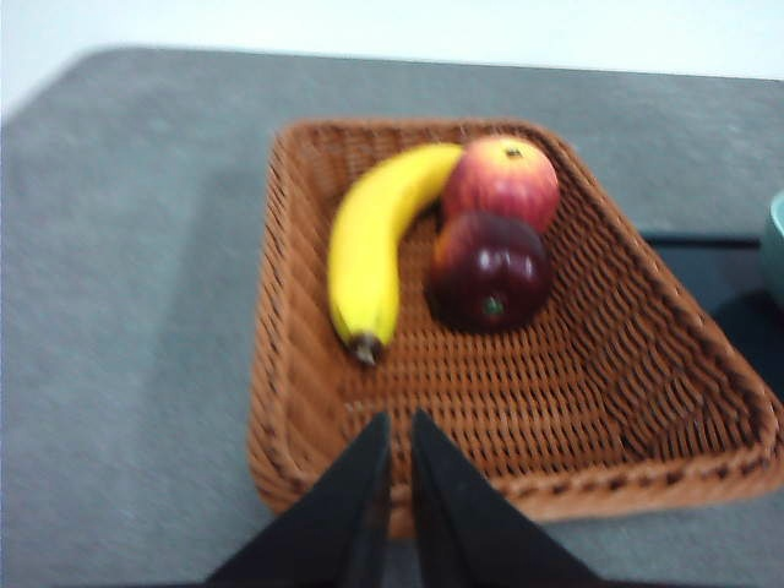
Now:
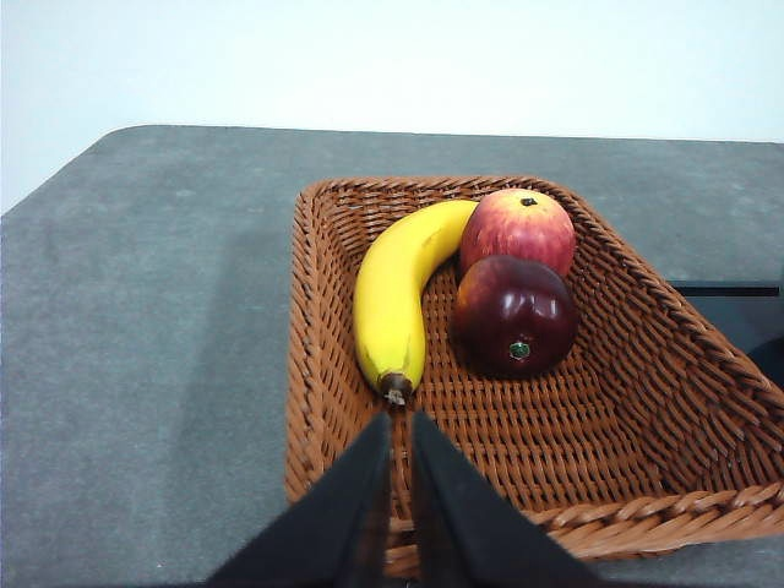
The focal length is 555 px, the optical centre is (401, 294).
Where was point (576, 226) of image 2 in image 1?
[561, 177]
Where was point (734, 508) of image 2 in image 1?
[684, 476]
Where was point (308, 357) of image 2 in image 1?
[276, 317]
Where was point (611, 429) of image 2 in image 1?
[577, 385]
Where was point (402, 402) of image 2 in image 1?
[371, 359]
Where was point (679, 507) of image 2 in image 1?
[630, 475]
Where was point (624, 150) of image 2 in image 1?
[622, 86]
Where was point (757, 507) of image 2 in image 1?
[706, 478]
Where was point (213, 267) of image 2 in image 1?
[188, 208]
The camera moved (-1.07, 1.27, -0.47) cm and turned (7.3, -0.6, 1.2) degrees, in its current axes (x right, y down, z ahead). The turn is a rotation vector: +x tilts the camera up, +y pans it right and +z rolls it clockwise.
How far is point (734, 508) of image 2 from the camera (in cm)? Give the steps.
Match in image 1: (684, 476)
Lens distortion: small
Without the rotation = (684, 476) rotated by (-7.3, 0.6, -1.2) degrees = (711, 553)
Parallax in y = 553 - 508 = 45 px
Pixels from centre = 553 - 294 = 259 px
Depth = (focal length * move down - pixels from centre * move ahead) / parallax = (555 * 1.27 - 259 * (-0.47)) / 45 = (704.85 - (-121.73)) / 45 = 826.58 / 45 = 18.4 cm
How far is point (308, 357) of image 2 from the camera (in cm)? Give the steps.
Match in image 1: (276, 317)
Lens distortion: small
Without the rotation = (276, 317) rotated by (-7.3, 0.6, -1.2) degrees = (282, 391)
Parallax in y = 391 - 357 = 34 px
Pixels from centre = 391 - 294 = 97 px
Depth = (focal length * move down - pixels from centre * move ahead) / parallax = (555 * 1.27 - 97 * (-0.47)) / 34 = (704.85 - (-45.59)) / 34 = 750.44 / 34 = 22.1 cm
